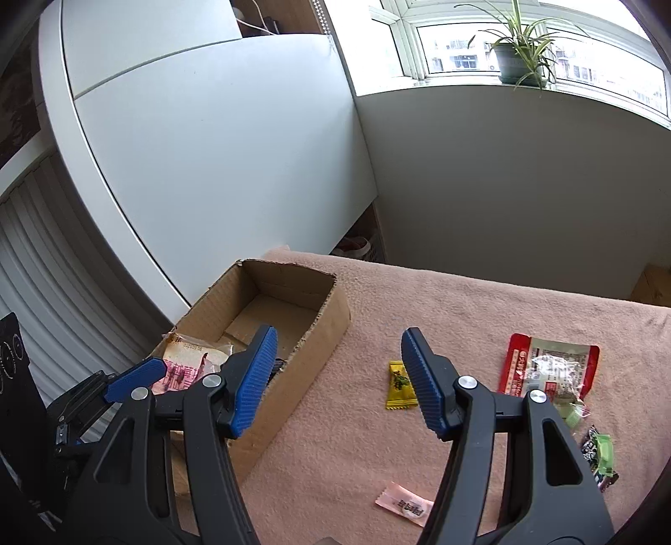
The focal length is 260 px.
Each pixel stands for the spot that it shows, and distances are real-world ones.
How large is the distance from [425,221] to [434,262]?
0.548ft

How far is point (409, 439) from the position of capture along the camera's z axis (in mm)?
169

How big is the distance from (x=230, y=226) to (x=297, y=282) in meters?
0.180

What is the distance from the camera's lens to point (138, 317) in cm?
37.3

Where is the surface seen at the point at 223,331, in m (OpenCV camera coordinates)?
(-0.152, 0.090, 0.318)

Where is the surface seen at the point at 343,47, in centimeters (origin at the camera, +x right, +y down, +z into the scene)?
(2.0, -58.6, 51.5)

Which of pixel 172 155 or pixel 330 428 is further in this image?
pixel 172 155

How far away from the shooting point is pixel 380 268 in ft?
1.098

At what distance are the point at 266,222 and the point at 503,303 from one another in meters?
0.400

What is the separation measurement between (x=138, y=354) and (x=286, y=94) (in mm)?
594

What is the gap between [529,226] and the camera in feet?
1.858

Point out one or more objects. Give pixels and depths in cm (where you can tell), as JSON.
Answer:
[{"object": "white cabinet", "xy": [210, 147], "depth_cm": 33.2}, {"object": "open cardboard box", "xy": [323, 319], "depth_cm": 22.3}, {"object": "bagged bread", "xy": [185, 361], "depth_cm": 21.7}, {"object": "pink candy", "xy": [405, 503]}, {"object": "yellow candy", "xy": [401, 384], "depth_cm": 20.3}, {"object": "red snack packet", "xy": [550, 365]}]

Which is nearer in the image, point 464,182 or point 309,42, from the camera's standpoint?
point 309,42

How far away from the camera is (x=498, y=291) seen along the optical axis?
247 millimetres

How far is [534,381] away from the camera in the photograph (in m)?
0.156

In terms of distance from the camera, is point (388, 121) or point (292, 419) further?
point (388, 121)

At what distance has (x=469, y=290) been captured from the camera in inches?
10.36

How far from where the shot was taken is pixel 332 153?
58.3 cm
